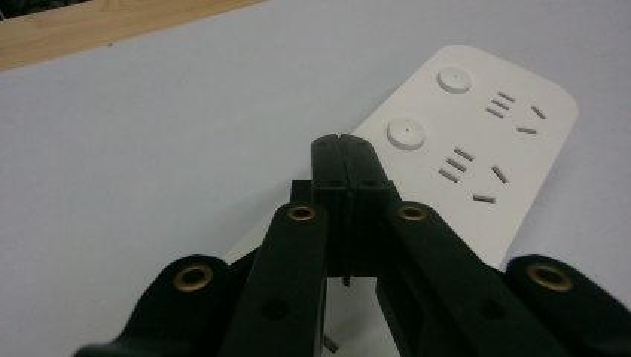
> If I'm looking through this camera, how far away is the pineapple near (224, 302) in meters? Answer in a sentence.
I don't see any pineapple in this image.
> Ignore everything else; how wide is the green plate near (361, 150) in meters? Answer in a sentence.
This image doesn't seem to have a green plate in it.
> Grasp planning: width of the round button near (407, 133) in meters? Tell me briefly.
Around 0.014 metres, I'd say.
